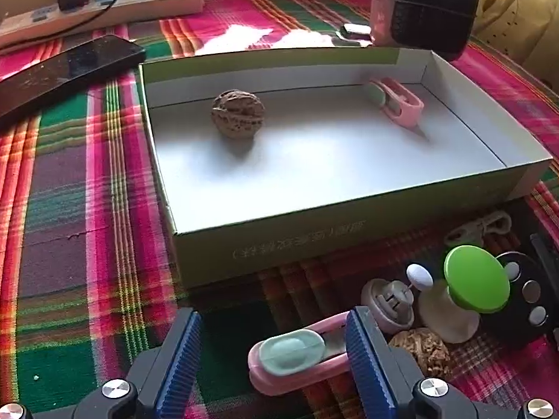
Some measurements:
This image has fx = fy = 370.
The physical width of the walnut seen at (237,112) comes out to 3.0 centimeters.
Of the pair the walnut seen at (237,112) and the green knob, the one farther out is the walnut.
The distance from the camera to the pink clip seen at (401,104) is 24.0 centimeters.
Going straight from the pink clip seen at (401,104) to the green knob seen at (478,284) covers 15.2 centimeters.
